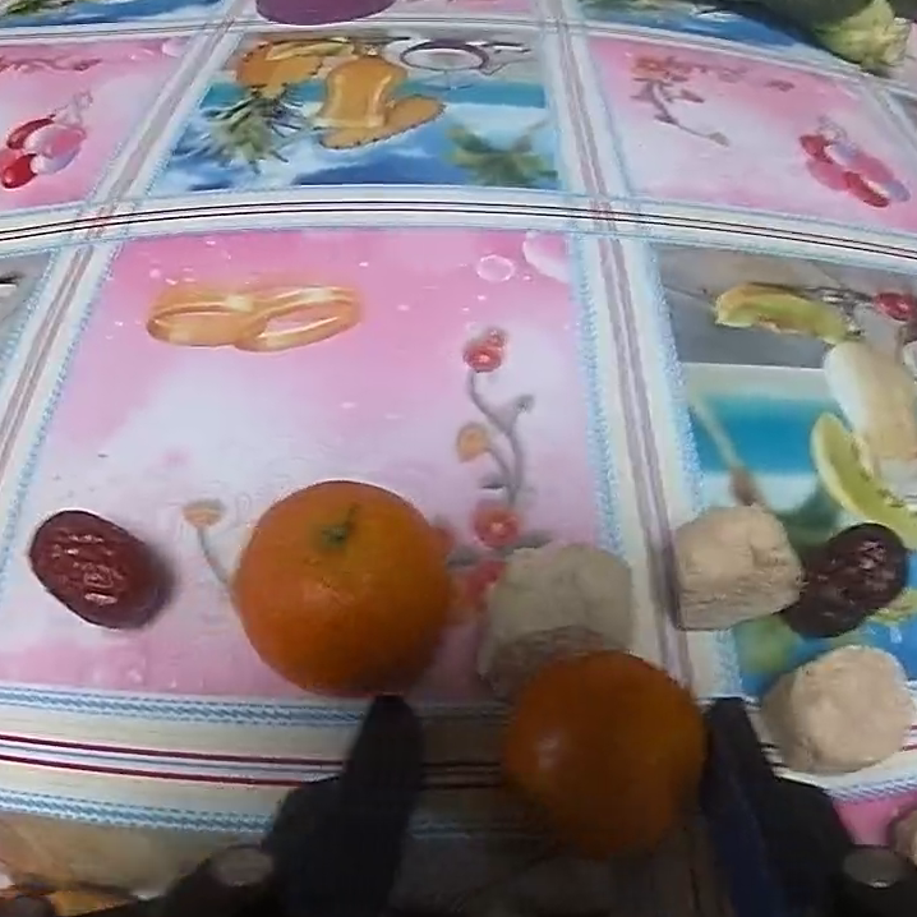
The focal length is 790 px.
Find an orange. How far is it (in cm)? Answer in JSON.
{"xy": [344, 591], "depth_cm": 11.3}
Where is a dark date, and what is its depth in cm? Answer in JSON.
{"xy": [88, 562], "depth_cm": 12.2}
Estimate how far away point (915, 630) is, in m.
0.15
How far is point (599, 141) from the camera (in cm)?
23.8
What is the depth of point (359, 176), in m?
0.21
